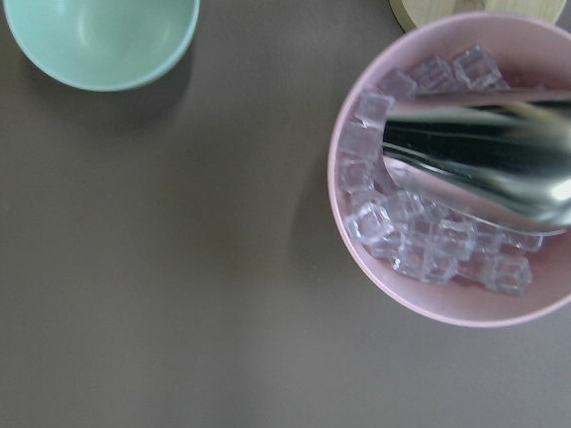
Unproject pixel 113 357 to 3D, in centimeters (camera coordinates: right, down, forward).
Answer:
(-14.4, 12.0, 38.4)

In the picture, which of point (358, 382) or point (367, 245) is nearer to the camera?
point (367, 245)

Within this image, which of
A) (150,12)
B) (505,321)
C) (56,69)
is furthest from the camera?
(150,12)

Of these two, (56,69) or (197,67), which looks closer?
(56,69)

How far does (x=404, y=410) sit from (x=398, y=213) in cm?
18.2

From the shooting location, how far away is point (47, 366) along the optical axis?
0.383 m

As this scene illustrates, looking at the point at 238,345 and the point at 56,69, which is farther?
the point at 238,345

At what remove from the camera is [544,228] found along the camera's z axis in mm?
292

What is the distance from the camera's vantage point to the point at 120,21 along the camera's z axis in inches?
14.47

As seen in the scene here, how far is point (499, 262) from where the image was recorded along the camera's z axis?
323mm

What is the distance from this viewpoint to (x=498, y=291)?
1.053 feet

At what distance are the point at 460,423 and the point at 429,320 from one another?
9.3 centimetres

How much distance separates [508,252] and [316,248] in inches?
5.71

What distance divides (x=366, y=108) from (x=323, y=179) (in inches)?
3.41

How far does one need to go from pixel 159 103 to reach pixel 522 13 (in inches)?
11.88

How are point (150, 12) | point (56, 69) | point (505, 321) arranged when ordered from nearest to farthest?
point (505, 321), point (56, 69), point (150, 12)

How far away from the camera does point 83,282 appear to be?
381 mm

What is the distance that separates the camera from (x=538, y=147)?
26.4cm

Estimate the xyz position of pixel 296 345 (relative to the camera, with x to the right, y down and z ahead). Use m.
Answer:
(0.009, 0.111, 0.386)

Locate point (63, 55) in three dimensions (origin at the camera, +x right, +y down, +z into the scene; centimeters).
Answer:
(-16.5, -11.8, 34.1)

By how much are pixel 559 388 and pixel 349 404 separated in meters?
0.181

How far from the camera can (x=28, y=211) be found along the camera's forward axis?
0.378 meters

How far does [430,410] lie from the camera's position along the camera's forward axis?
39.0 centimetres
